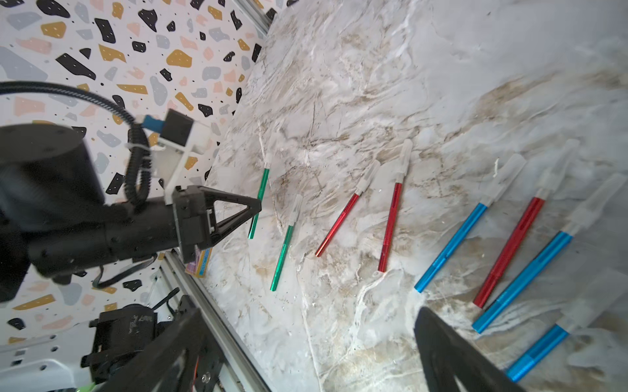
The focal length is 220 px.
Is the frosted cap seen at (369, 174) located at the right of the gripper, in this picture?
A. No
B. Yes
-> B
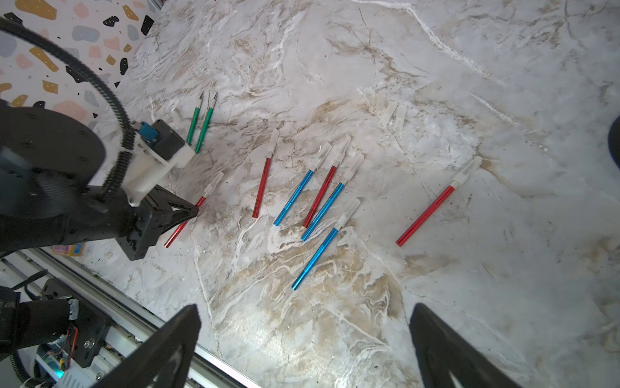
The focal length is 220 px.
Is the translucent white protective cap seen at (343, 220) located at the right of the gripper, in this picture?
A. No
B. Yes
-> B
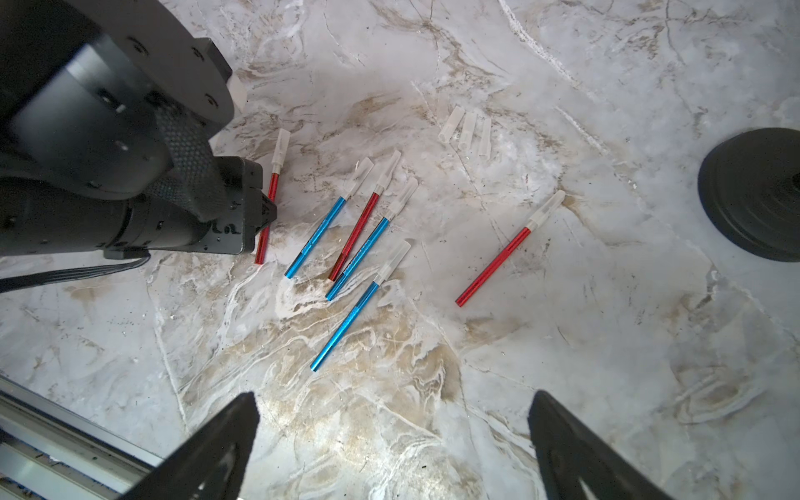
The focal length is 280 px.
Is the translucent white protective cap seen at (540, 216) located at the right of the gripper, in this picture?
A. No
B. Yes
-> B
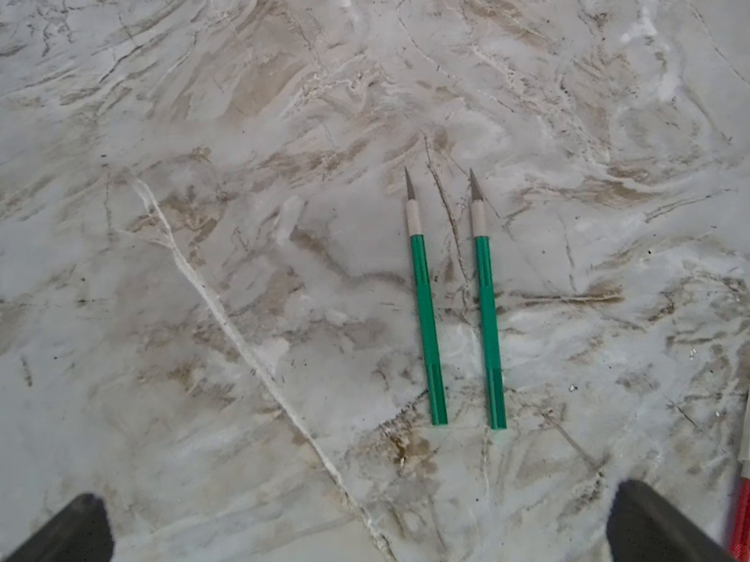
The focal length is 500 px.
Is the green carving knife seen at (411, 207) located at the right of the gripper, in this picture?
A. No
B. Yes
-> B
